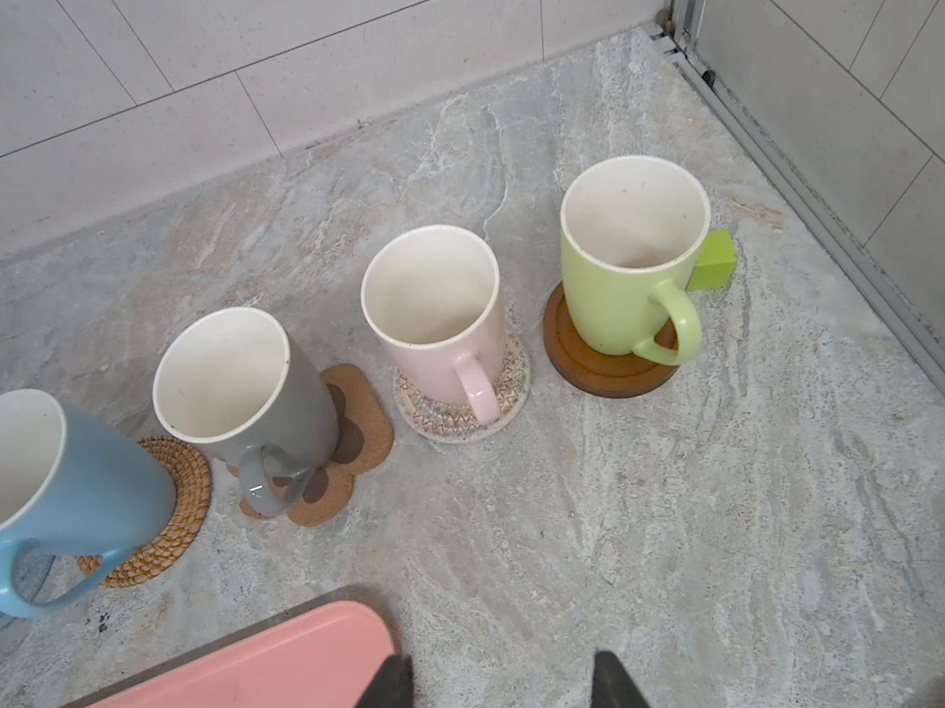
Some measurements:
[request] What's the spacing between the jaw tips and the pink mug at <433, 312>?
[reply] The gap is 10.5 in.
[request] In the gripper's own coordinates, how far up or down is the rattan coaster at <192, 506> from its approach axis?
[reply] It's 5.6 in down.
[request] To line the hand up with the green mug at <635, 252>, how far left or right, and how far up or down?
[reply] Go 3.8 in right and 0.8 in up.
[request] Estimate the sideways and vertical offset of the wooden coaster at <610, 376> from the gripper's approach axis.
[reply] Shift 3.2 in right and 2.3 in down.
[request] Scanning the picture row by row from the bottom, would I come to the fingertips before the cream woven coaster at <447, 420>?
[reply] Yep.
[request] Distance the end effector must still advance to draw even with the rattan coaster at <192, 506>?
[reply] Something like 8.9 in.
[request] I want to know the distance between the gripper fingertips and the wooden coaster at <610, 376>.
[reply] 11.0 in.
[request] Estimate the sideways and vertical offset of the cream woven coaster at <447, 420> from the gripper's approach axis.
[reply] It's 1.4 in left and 3.5 in down.
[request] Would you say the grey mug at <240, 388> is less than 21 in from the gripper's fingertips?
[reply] yep
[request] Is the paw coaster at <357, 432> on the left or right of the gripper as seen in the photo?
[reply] Hmm, left.
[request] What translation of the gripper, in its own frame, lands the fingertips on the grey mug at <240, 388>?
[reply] In the end effector's own frame, reaching the grey mug at <240, 388> takes a move of 6.7 in left, 2.0 in down and 9.0 in forward.
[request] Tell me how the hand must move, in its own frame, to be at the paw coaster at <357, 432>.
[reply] The gripper should go 4.1 in left, 3.9 in down and 10.0 in forward.
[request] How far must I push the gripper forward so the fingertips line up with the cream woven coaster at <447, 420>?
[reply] I'd say 10.0 in.
